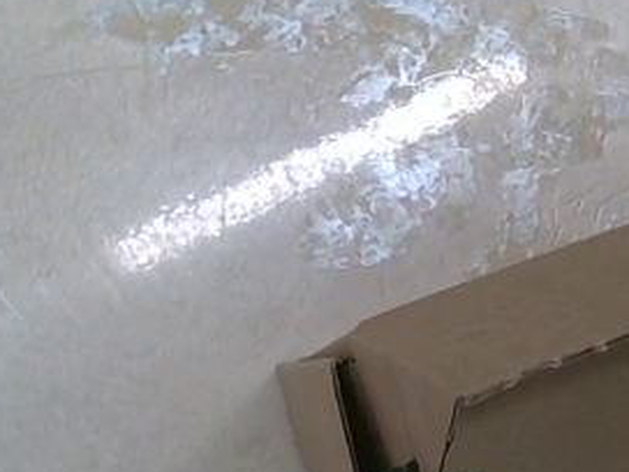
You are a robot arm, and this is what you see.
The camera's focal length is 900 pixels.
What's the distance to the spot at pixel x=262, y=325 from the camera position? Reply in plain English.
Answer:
Roughly 265 mm.
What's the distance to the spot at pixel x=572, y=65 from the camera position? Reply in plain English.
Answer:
Roughly 290 mm.
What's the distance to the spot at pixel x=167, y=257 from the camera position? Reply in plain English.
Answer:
Roughly 264 mm.
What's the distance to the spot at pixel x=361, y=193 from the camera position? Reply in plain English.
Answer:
Roughly 275 mm.
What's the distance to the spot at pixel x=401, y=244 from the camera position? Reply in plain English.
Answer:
Roughly 274 mm.
